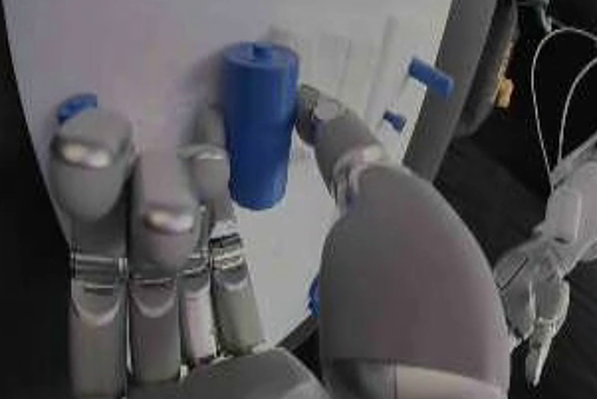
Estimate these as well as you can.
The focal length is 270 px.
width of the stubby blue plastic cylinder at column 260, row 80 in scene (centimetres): 2.8
